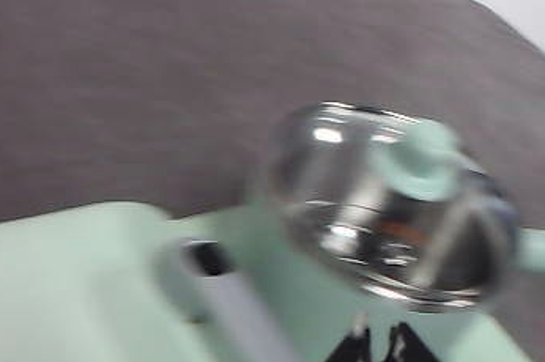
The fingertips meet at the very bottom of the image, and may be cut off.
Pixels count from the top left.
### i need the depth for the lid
389 mm

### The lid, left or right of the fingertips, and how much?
3 mm left

